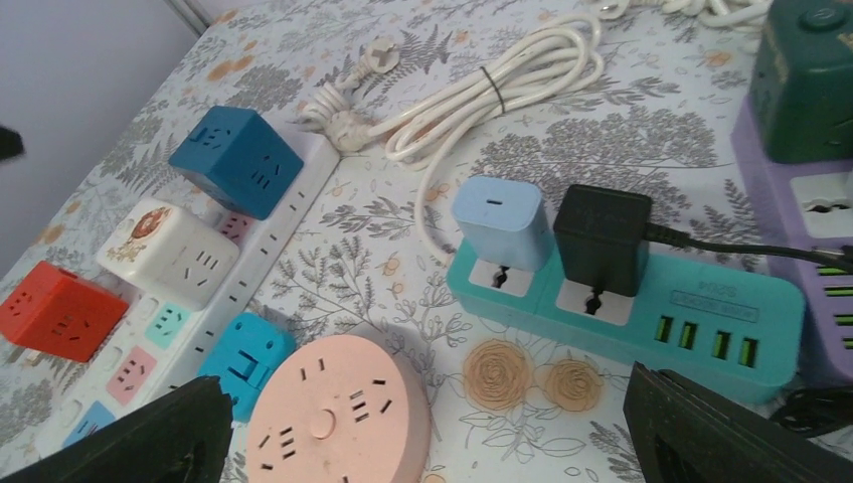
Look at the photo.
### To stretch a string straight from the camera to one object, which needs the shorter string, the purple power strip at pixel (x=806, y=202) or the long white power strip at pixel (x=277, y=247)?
the purple power strip

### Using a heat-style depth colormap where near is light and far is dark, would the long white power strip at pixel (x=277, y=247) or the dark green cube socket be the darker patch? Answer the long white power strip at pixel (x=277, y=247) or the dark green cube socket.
the long white power strip

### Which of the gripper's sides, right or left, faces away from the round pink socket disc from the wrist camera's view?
right

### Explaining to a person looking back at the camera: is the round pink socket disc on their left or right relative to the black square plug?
right

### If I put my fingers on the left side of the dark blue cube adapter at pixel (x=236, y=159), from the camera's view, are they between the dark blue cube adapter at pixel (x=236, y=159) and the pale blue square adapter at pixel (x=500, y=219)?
no

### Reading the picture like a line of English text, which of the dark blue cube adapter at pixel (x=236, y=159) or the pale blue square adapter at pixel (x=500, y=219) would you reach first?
the dark blue cube adapter

